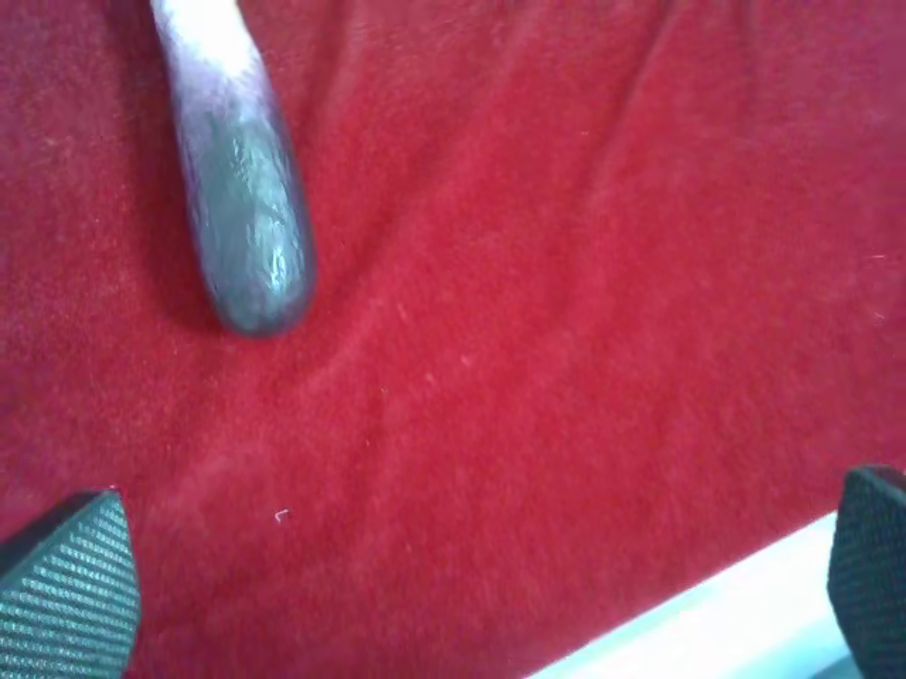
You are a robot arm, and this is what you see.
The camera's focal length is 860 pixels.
EE-frame vertical error the white strip at pixel (x=708, y=623) (inches; positive means up):
-7.7
lateral gap to the white strip at pixel (x=708, y=623) (inches; use signs: + is left):
-4.3
TCP to the white strip at pixel (x=708, y=623) along tool axis (inches):
8.0
